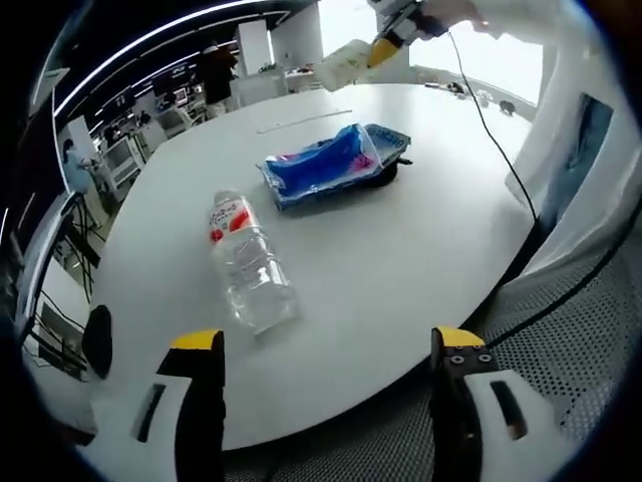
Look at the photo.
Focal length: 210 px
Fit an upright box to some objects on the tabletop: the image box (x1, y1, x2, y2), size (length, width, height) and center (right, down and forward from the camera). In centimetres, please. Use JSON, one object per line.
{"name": "clear plastic bottle", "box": [210, 191, 297, 334], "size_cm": [14.8, 4.9, 5.6], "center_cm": [-7.3, 0.8, 18.9]}

